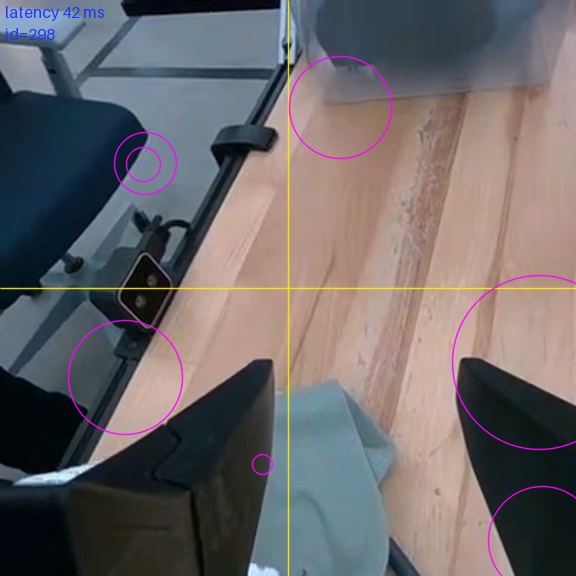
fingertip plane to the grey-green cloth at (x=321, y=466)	132 millimeters
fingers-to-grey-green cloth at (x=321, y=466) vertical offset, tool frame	down 131 millimeters
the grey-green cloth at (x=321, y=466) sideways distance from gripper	left 8 millimeters
